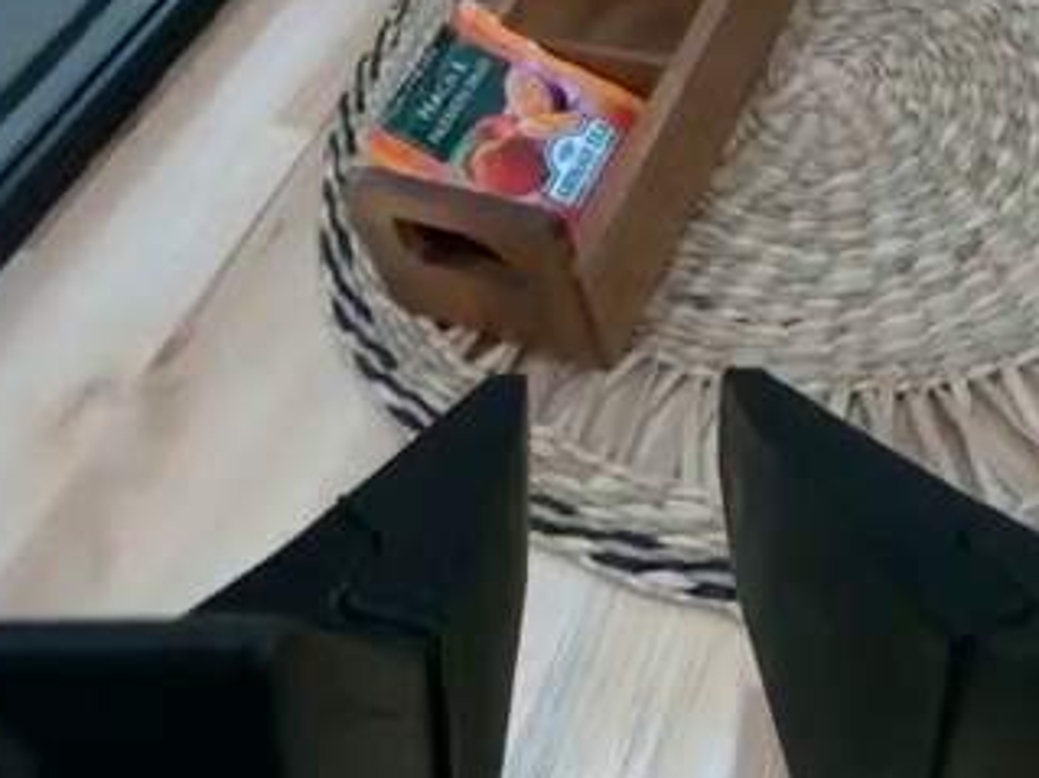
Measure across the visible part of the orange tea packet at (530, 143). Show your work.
Real span ≈ 6.4 cm
Edges: (411, 75), (595, 180)
Apparent span = sqrt((595 - 411)^2 + (180 - 75)^2) = 212 px
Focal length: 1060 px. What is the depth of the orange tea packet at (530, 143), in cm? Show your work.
Depth = focal length * real span / apparent span = 1060 * 6.4 / 212 = 32.0 cm
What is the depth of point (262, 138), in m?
0.428
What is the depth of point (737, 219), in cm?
34.1
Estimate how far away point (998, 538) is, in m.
0.069
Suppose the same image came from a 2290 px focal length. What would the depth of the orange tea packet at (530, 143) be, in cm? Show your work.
Depth = focal length * real span / apparent span = 2290 * 6.4 / 212 = 69.1 cm
